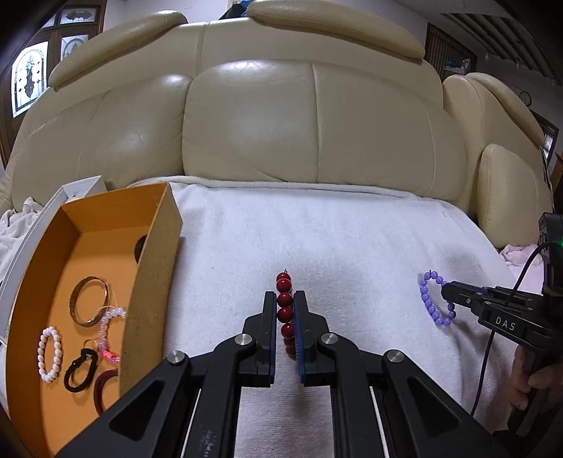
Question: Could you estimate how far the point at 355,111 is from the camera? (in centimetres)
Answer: Its depth is about 31.9cm.

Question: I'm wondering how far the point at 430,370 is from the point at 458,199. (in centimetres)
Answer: ~54.0cm

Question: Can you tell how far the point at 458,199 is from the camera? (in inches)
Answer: That's 17.9in.

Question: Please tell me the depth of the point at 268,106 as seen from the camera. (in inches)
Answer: It's about 12.4in away.

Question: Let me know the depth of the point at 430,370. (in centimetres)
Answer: Somewhere near 14.2cm.

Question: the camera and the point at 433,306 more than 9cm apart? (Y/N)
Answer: Y.

